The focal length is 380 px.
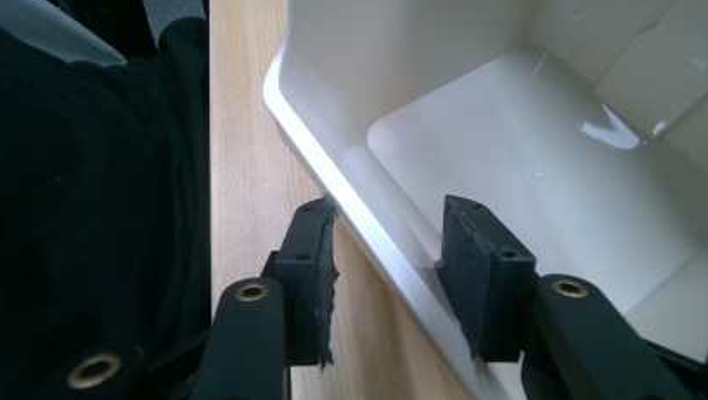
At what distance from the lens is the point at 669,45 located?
0.557 feet

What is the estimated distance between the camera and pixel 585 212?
17.6cm

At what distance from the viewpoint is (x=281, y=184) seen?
0.607 ft

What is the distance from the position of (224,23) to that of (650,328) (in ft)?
0.893

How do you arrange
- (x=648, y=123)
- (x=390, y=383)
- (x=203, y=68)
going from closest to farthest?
1. (x=390, y=383)
2. (x=648, y=123)
3. (x=203, y=68)

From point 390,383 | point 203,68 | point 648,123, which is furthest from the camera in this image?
point 203,68

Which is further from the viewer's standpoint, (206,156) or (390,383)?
(206,156)

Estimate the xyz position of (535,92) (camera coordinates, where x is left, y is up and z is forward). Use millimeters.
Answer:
(-99, 58, 203)

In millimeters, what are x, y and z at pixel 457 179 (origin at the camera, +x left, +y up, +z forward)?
(-51, 10, 185)

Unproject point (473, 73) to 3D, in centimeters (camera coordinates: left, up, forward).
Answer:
(-6.7, 7.1, 20.9)

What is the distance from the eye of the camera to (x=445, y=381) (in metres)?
0.145

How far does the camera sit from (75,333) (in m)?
0.158

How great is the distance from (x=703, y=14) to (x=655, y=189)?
0.076 metres

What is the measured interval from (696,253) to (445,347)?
158mm

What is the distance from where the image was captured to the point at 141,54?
416mm

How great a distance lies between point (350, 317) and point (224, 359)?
4.30 inches

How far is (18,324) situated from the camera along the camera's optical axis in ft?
0.483

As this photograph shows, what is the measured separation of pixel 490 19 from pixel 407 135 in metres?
0.072

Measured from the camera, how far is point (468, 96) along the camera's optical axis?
0.203m

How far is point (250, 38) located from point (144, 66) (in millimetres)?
93

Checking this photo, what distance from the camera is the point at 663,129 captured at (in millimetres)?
185

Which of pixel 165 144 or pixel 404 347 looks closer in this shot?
pixel 404 347
